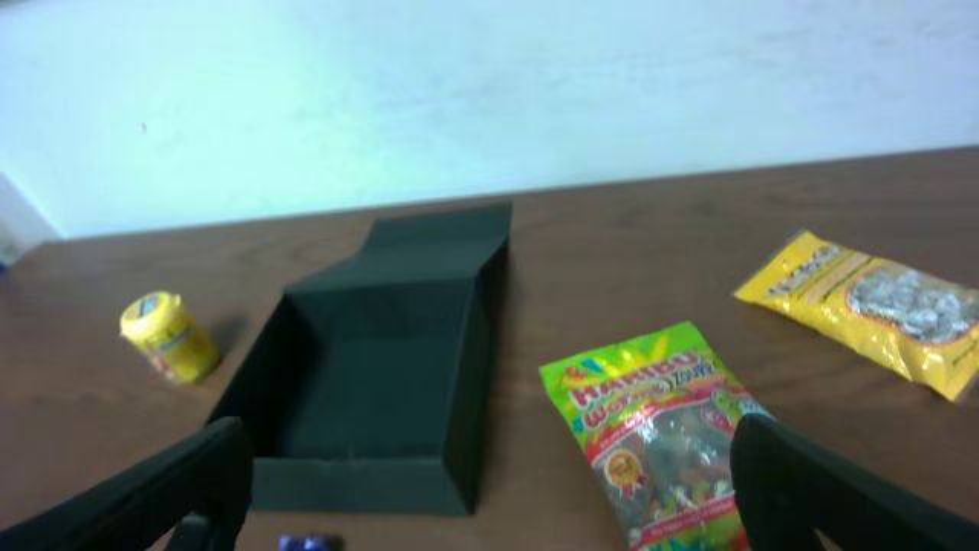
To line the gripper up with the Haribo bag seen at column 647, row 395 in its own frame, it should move 119 mm right and 164 mm down.
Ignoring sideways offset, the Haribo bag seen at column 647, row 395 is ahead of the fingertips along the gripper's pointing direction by 226 mm.
